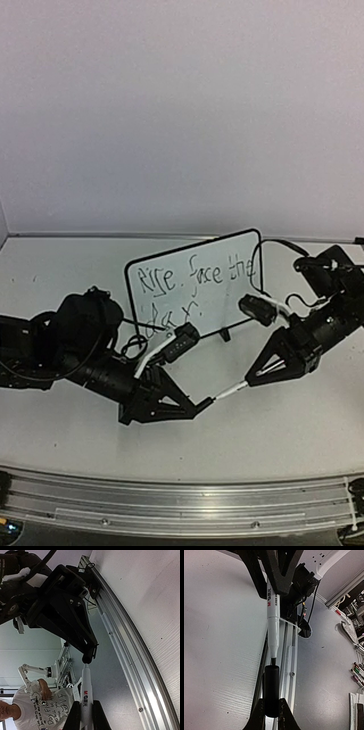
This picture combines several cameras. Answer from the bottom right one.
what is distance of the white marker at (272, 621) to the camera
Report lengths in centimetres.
9.2 centimetres

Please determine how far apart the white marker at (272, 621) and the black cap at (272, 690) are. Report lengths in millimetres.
51 millimetres

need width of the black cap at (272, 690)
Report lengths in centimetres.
1.1 centimetres

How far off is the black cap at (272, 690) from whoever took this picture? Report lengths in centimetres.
8.8 centimetres

